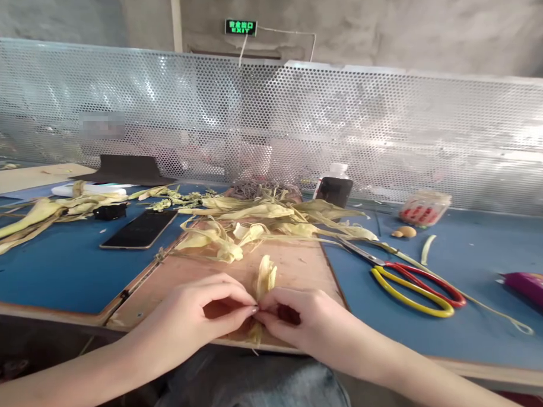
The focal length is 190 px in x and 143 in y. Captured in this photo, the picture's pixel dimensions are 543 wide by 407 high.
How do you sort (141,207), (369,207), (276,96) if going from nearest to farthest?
(141,207) → (276,96) → (369,207)

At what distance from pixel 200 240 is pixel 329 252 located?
233mm

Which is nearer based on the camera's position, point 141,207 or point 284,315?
point 284,315

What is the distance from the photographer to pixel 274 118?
1.979 feet

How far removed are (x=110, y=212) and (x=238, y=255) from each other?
0.957ft

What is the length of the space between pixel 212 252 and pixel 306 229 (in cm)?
19.8

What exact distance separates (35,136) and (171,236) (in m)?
1.037

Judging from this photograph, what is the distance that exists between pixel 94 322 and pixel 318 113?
74.6cm

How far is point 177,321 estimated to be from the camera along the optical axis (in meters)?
0.147

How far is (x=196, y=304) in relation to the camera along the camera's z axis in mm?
161

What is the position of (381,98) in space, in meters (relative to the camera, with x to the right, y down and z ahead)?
(0.307, -0.394, 0.560)

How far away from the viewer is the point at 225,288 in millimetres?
181

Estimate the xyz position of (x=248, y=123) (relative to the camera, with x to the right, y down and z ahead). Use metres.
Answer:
(-0.076, -0.345, 0.610)

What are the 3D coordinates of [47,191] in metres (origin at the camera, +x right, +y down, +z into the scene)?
(-0.579, -0.040, 0.445)

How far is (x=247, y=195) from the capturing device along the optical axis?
59.9cm

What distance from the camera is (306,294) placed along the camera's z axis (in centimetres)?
18.4

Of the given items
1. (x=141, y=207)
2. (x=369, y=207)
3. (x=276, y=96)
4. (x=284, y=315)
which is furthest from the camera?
(x=369, y=207)

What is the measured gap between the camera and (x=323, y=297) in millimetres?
187

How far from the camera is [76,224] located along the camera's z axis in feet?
1.113

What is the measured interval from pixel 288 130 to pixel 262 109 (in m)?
0.115

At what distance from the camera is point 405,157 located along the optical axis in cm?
65.1

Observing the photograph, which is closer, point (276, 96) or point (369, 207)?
point (276, 96)
